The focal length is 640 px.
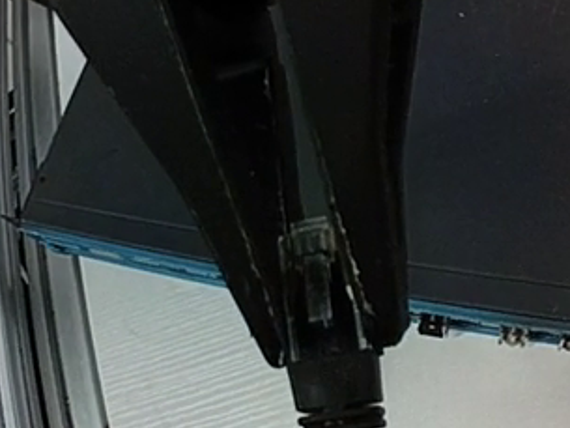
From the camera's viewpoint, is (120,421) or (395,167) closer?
(395,167)

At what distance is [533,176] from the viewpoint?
29.8cm

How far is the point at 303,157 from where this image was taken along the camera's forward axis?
94 mm

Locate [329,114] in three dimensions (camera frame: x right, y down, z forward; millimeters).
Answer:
(6, -13, 87)

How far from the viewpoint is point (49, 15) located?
51.2 cm

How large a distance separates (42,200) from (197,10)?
1.032ft

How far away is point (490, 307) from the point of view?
0.28 metres

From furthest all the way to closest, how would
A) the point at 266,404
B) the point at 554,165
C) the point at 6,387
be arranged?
the point at 6,387, the point at 266,404, the point at 554,165

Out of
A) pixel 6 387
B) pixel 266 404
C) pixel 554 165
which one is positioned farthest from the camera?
pixel 6 387

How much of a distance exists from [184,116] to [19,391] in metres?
0.34

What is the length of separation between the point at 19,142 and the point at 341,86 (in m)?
0.43

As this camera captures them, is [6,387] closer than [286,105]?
No

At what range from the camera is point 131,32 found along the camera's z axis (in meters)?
0.09

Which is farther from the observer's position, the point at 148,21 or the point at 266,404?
the point at 266,404

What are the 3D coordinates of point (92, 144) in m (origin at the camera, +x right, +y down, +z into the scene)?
(-0.118, -0.042, 0.380)

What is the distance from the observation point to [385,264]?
3.70 inches

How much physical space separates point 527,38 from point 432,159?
92mm

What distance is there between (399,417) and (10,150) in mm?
340

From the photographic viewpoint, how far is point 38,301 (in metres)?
0.40

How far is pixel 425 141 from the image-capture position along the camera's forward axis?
0.32 m

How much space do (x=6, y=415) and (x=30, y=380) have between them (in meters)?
0.03

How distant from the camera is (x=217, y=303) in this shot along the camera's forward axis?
0.37 m

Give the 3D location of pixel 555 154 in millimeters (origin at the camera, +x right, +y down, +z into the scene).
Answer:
(135, -29, 299)
